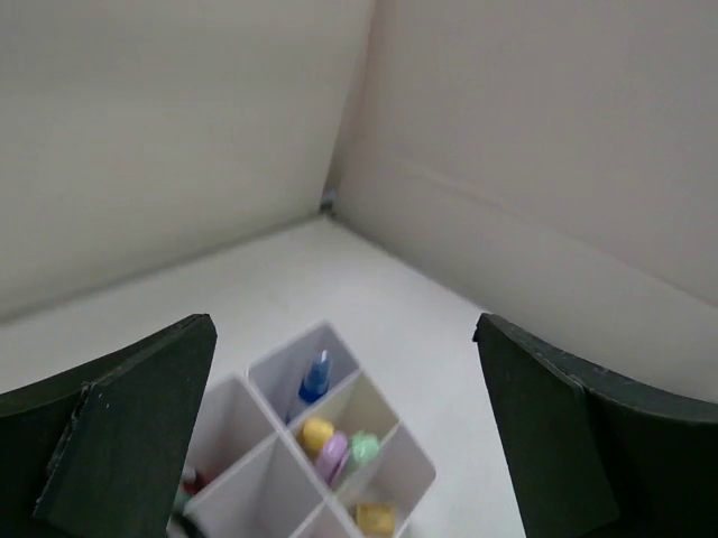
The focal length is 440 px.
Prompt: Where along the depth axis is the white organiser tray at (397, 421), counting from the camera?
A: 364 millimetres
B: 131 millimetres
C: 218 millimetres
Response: A: 364 millimetres

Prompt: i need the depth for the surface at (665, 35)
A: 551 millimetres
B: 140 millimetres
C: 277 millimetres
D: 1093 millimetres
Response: A: 551 millimetres

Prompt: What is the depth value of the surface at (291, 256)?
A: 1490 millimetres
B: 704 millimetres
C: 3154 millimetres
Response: B: 704 millimetres

